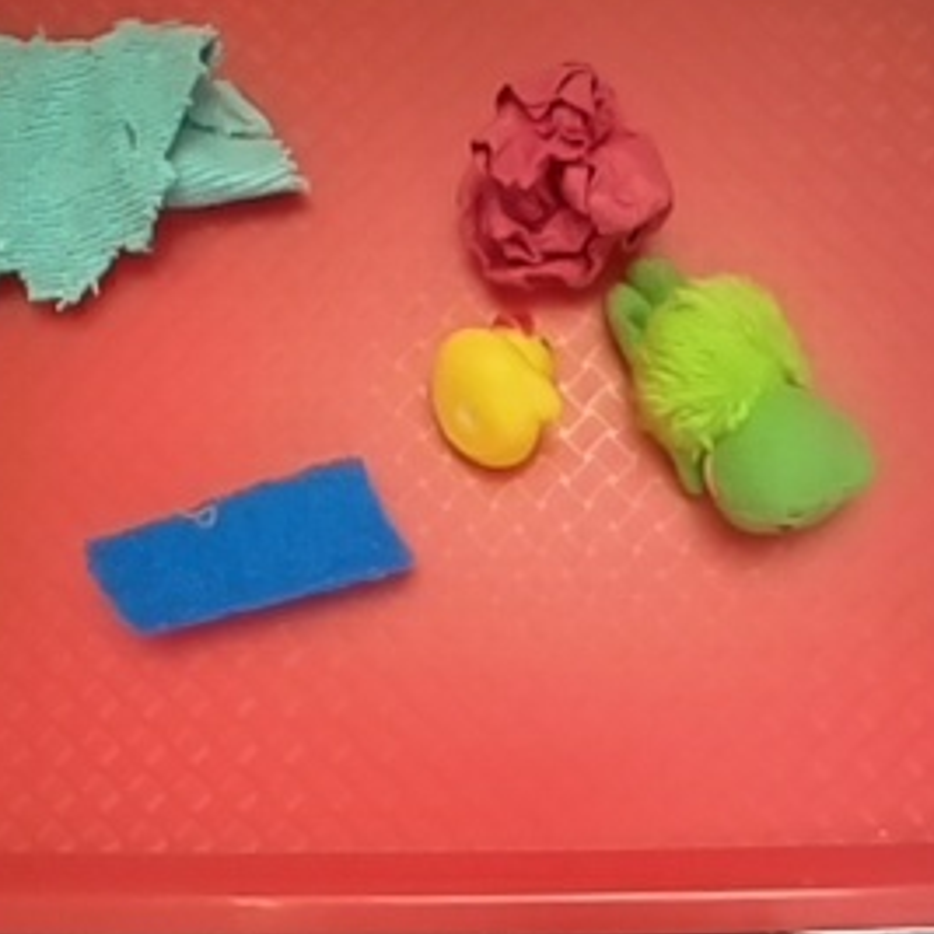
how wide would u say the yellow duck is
30 millimeters
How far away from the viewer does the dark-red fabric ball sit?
263 millimeters
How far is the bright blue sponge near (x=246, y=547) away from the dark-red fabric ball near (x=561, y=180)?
111 millimeters
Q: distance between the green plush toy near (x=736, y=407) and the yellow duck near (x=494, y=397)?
55 millimeters
